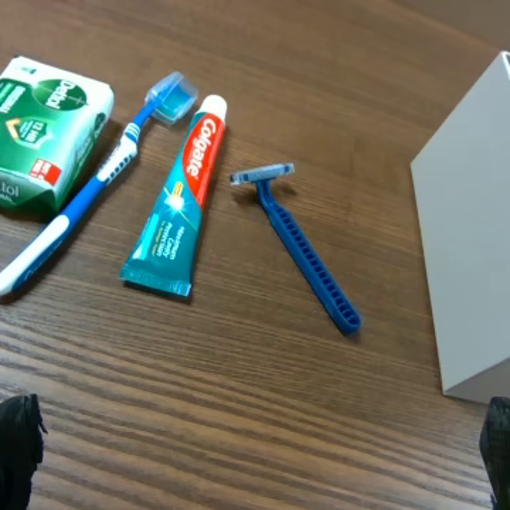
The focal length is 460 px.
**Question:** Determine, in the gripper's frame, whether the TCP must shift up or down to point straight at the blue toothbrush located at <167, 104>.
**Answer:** up

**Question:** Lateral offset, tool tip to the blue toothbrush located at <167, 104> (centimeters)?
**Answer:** 6 cm to the left

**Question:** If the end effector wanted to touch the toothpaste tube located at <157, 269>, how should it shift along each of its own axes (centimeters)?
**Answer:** 5 cm to the left, then 3 cm down, then 13 cm forward

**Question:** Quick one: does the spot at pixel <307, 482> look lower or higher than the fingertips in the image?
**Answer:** lower

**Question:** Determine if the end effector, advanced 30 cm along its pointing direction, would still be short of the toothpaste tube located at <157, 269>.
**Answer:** nope

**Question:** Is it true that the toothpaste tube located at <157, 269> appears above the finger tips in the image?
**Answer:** yep

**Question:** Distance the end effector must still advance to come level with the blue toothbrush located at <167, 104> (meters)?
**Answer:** approx. 0.24 m

